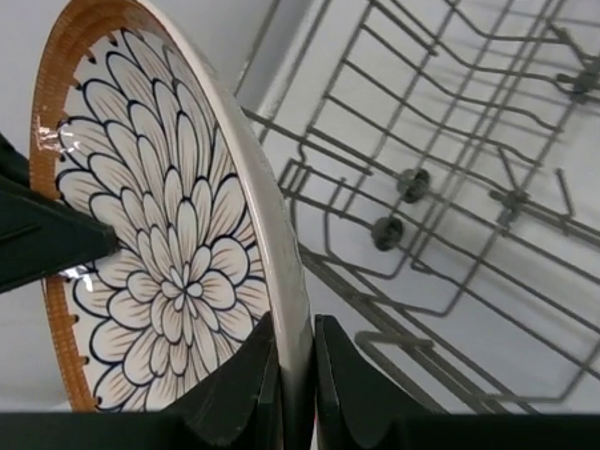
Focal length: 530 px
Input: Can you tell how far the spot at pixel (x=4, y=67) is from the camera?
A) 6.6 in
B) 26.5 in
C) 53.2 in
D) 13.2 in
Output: B
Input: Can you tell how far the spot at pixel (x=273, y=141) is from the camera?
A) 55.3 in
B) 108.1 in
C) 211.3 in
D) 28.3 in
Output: D
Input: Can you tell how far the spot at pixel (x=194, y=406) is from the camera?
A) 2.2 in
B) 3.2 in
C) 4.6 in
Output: B
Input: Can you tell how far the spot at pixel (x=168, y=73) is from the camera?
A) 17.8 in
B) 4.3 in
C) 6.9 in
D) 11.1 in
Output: C
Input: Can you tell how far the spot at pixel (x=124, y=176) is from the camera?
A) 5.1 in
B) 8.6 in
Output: B
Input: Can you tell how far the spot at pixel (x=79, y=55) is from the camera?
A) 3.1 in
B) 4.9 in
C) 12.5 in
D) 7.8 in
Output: D
